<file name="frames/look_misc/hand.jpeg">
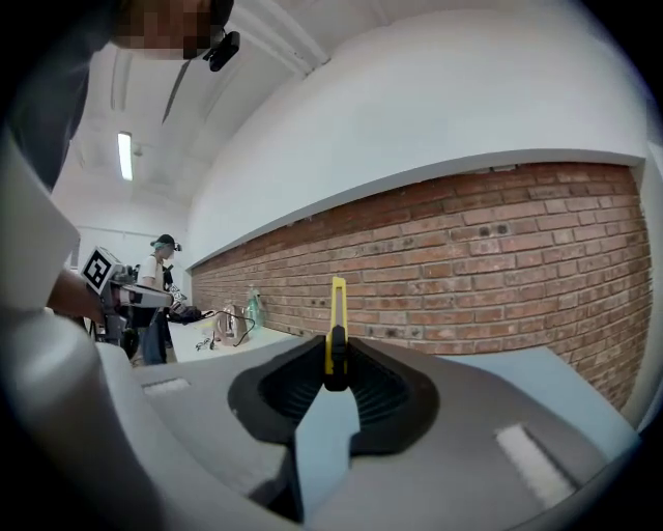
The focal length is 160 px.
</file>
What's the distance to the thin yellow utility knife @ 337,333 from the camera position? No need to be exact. 0.11 m
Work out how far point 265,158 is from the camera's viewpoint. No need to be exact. 0.90 m
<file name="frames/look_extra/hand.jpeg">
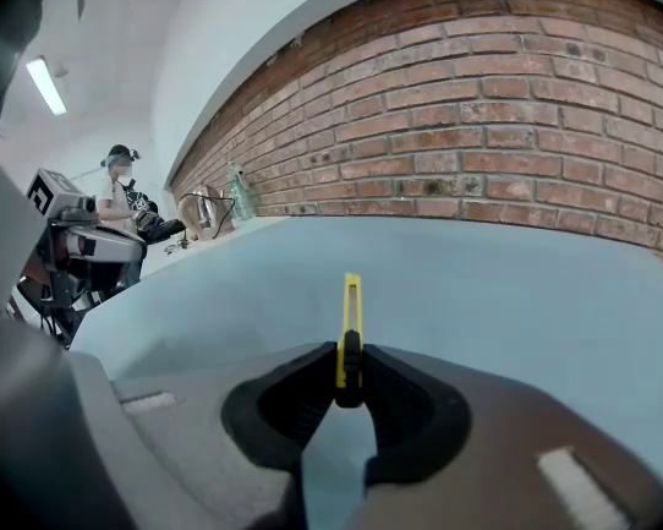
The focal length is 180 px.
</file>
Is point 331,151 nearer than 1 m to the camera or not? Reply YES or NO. YES
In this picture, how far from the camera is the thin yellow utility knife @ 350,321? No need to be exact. 0.13 m
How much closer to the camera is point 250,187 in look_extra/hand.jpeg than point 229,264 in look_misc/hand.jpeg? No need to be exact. 0.48 m
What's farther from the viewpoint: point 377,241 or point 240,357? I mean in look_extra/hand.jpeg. Point 377,241
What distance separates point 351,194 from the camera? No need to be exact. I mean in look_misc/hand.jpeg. 0.59 m
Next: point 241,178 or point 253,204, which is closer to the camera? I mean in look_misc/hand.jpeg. Point 253,204
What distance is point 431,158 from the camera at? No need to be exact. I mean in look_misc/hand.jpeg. 0.40 m
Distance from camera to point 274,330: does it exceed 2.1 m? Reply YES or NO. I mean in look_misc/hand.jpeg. NO
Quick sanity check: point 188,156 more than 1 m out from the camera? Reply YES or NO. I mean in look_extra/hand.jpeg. YES
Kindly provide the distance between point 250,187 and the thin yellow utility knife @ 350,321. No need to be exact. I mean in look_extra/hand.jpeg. 1.01 m
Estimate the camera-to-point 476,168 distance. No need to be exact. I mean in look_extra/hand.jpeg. 0.32 m
